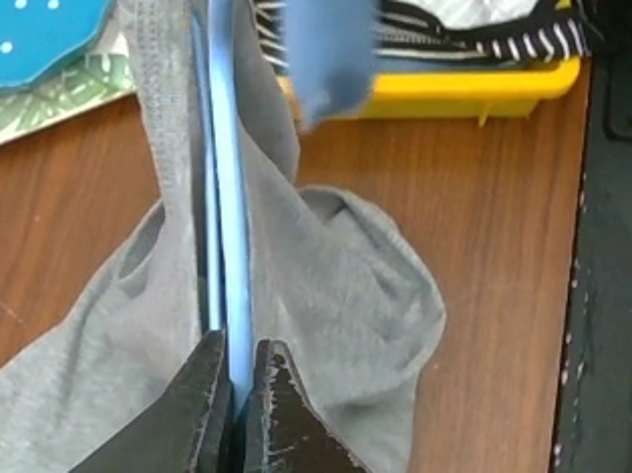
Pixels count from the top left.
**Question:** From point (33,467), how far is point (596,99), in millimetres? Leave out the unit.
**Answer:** 413

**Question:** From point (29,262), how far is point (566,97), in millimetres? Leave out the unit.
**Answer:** 367

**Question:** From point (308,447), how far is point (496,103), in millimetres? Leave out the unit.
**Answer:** 434

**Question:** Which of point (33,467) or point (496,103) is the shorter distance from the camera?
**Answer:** point (33,467)

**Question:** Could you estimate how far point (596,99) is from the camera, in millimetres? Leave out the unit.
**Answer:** 523

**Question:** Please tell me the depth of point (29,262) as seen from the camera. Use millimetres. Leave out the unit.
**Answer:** 490

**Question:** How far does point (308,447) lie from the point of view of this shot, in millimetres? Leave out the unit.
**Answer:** 91

